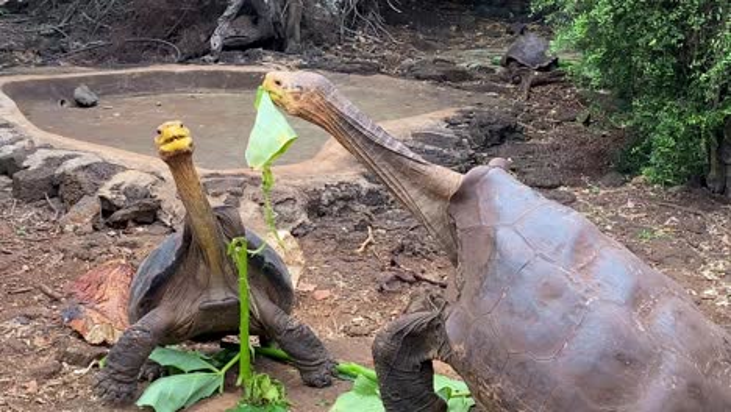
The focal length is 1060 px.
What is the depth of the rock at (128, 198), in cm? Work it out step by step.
Edge pixels: (98, 199), (161, 199)
Actual span: about 33.3 cm
Span in the image = 161 - 98 = 63 px
Depth = focal length * actual span / span in the image = 1060 * 33.3 / 63 = 560.3 cm
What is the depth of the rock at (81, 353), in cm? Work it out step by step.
Edge pixels: (57, 346), (105, 354)
Actual span: about 18.3 cm
Span in the image = sqrt((105 - 57)^2 + (354 - 346)^2) = 49 px
Depth = focal length * actual span / span in the image = 1060 * 18.3 / 49 = 395.9 cm
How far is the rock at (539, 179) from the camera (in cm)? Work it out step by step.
Edge pixels: (522, 178), (562, 178)
Actual span: about 24.6 cm
Span in the image = 562 - 522 = 40 px
Depth = focal length * actual span / span in the image = 1060 * 24.6 / 40 = 651.9 cm
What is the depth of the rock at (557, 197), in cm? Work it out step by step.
Edge pixels: (542, 192), (576, 200)
Actual span: about 20.2 cm
Span in the image = sqrt((576 - 542)^2 + (200 - 192)^2) = 35 px
Depth = focal length * actual span / span in the image = 1060 * 20.2 / 35 = 611.8 cm
